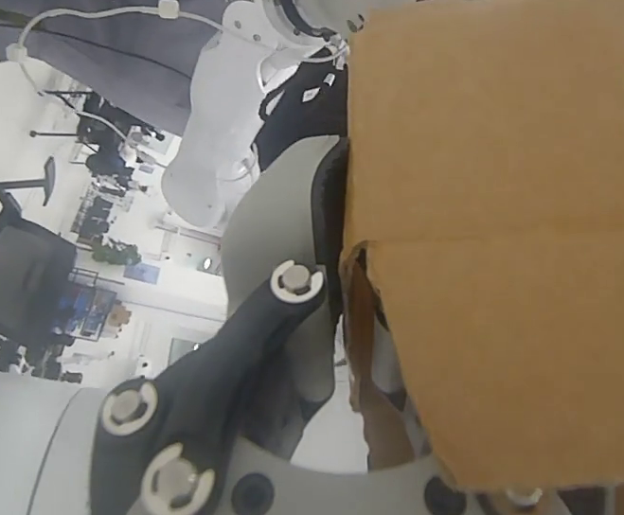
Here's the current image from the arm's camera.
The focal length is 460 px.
> Guess how far the spot at pixel x=544, y=188 is from the lens. Use a full sentence.
Along the camera's viewing axis, the spot at pixel x=544, y=188 is 8.6 cm out.
> What's the distance to the spot at pixel x=453, y=57 from the camera position? Use a full sentence.
The camera's distance to the spot at pixel x=453, y=57 comes out to 11.1 cm.
> At what distance from the camera does the spot at pixel x=70, y=176 appear? Use a full sentence.
Seen from the camera, the spot at pixel x=70, y=176 lies at a depth of 465.8 cm.
